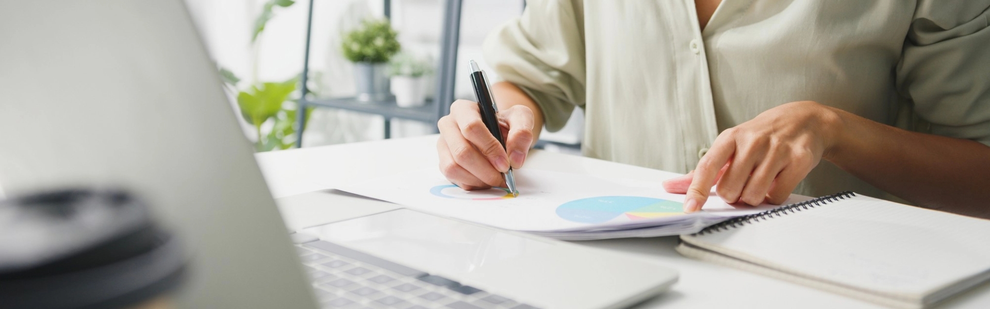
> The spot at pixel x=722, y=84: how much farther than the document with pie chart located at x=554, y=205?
27 centimetres.
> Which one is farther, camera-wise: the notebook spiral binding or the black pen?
The black pen.
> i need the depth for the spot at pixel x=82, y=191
28 centimetres.
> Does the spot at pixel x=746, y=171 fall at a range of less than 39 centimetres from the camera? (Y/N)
N.
